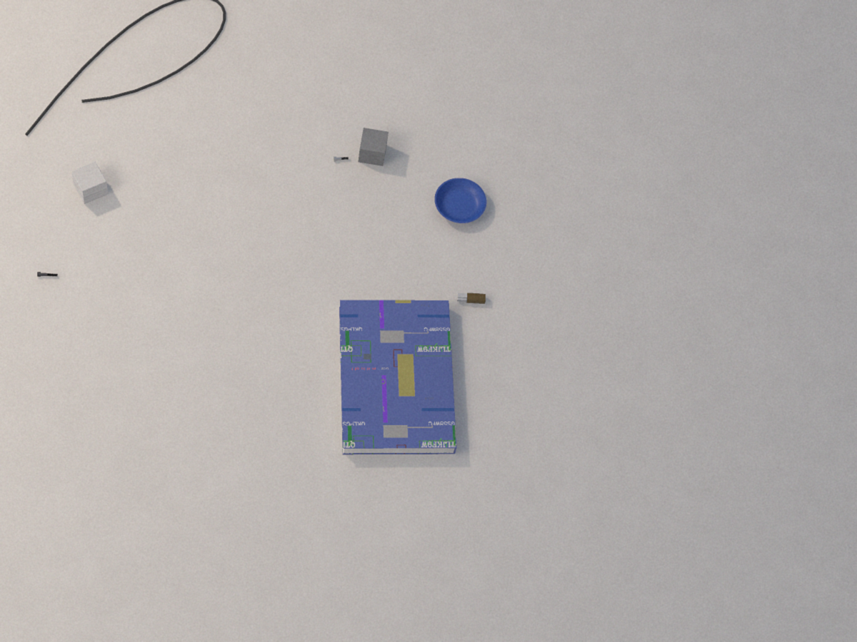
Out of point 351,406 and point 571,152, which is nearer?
point 351,406

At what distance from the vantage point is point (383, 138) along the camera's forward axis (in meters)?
2.98

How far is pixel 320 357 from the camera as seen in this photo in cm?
284.8

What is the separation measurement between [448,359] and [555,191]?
37.0cm

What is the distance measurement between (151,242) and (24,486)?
44.4 cm

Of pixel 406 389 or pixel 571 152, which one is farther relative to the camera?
pixel 571 152

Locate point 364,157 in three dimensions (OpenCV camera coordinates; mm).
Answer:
(-103, -264, 2993)

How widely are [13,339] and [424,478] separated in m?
0.66

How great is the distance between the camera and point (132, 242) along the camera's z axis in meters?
2.91

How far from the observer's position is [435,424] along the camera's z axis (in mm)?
2790

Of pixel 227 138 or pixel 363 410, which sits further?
pixel 227 138

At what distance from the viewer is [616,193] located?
9.932 feet

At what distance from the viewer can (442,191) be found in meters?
2.99

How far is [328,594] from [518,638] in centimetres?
28.1

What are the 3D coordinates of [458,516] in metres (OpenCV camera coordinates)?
(0.045, 0.291, 2.753)

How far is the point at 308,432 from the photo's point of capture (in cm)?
279.1

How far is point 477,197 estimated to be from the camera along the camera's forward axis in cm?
299.1

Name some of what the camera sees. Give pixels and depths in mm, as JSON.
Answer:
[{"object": "book", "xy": [396, 377], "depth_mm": 2818}, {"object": "cube", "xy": [89, 182], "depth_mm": 2899}]
